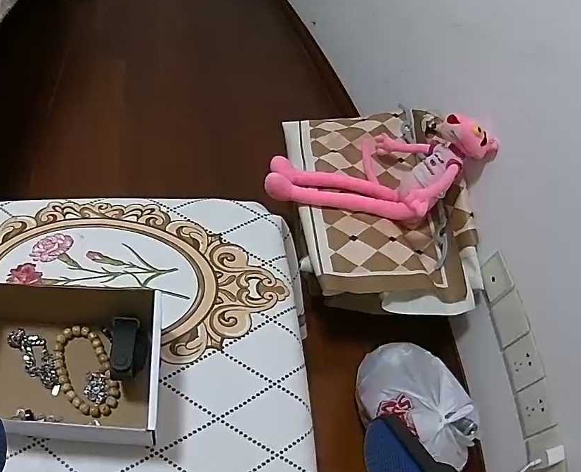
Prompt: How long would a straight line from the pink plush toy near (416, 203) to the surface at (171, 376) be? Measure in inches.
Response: 21.9 inches

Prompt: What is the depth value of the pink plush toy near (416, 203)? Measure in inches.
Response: 30.2 inches

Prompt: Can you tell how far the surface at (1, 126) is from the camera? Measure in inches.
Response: 44.0 inches

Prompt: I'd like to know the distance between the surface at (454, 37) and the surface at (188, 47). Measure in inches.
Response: 43.4 inches

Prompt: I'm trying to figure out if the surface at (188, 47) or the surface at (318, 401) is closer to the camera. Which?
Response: the surface at (318, 401)

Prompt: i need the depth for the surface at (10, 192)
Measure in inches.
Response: 38.3 inches

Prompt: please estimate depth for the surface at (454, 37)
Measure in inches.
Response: 34.2 inches

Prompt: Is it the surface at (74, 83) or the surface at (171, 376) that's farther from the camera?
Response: the surface at (74, 83)

